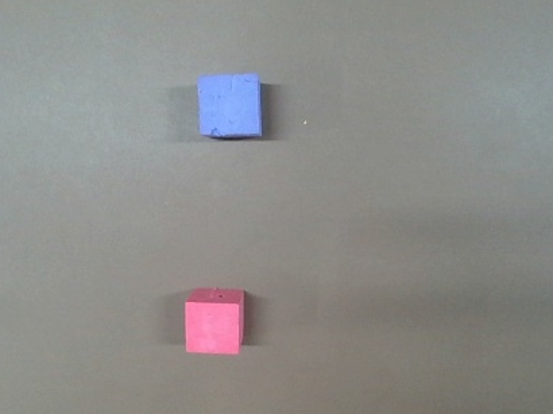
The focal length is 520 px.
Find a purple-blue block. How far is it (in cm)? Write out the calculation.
Position in the image: (229, 97)
Edges: (229, 74), (229, 136)
Apparent size = 136 - 74 = 62 px
Real size ≈ 6.1 cm
Depth = focal length × real size / apparent size = 520 × 6.1 / 62 = 51.2 cm
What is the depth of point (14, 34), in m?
0.575
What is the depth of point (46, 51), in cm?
57.7
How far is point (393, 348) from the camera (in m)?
0.635
